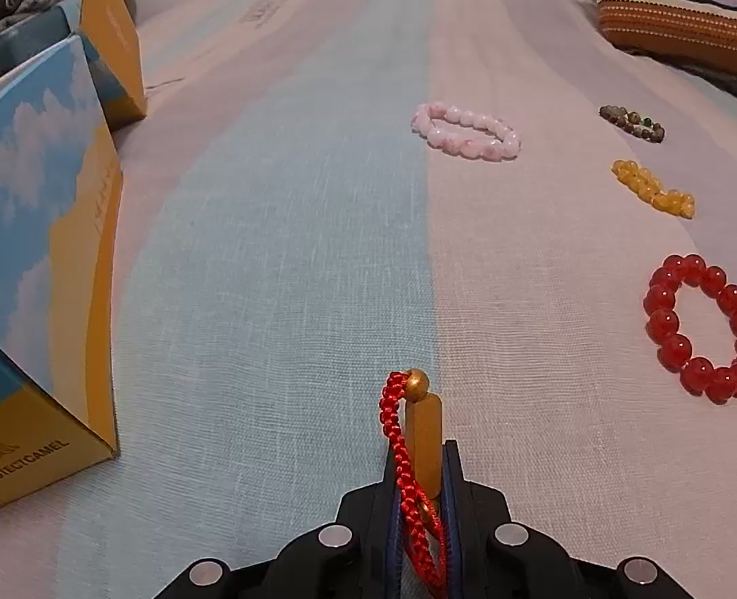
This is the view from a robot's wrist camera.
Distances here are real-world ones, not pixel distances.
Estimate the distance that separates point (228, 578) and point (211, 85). 0.492 m
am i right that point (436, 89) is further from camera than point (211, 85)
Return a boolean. false
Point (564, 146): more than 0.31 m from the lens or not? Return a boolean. false
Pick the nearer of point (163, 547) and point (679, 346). point (163, 547)
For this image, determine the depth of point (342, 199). 0.207 m
